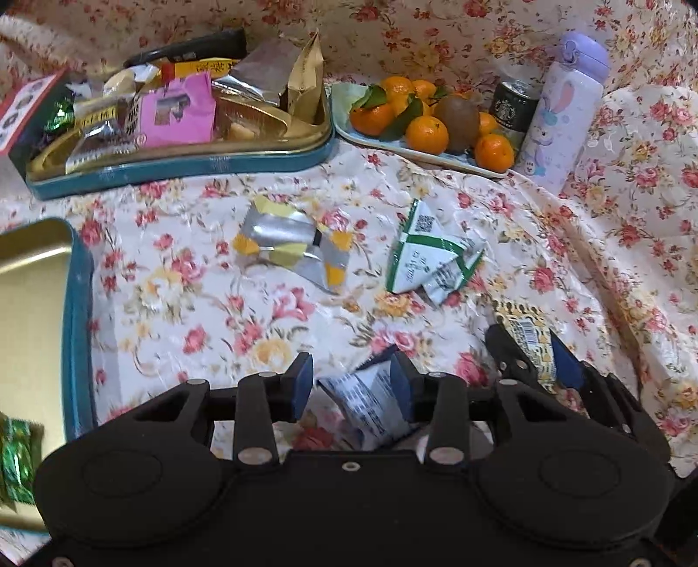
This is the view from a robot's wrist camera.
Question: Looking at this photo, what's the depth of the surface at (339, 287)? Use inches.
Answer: Close to 8.2 inches.

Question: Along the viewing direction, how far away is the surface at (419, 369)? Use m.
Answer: Close to 0.191 metres.

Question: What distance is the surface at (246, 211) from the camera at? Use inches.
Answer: About 8.8 inches.

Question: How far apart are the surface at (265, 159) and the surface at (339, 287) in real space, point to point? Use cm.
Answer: Around 11.7 centimetres.

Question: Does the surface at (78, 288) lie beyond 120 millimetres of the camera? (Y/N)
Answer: Y

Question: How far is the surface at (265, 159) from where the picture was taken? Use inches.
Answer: Its depth is about 9.2 inches.

